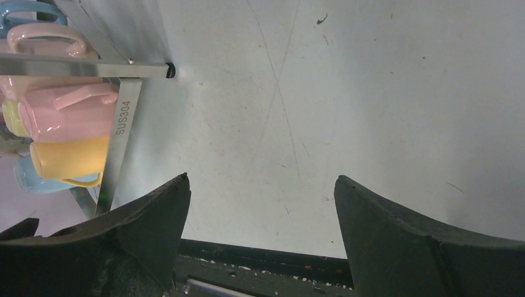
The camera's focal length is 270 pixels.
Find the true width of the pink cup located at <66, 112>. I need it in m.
0.074 m
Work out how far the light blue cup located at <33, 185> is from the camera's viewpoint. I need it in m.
0.455 m
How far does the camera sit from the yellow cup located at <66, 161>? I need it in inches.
15.7 in
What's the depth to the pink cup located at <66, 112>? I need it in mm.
349 mm
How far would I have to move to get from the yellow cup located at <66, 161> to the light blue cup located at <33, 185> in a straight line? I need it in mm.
123 mm
